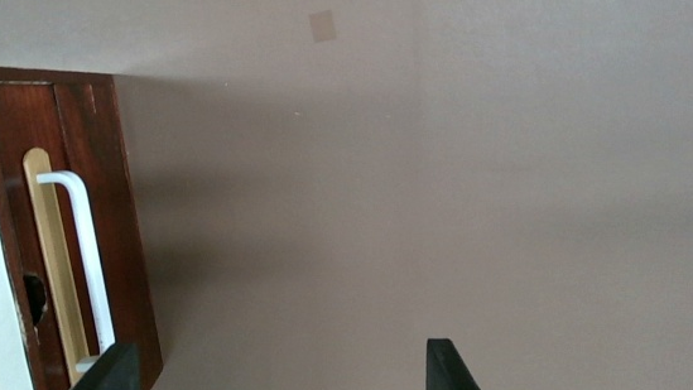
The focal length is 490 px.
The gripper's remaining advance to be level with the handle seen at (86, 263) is 22.4 cm.
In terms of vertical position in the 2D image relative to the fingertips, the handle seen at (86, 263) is further up.
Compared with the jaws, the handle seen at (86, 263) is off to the left.
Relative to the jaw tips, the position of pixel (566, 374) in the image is lower.
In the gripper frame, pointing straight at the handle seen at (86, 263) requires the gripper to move down.
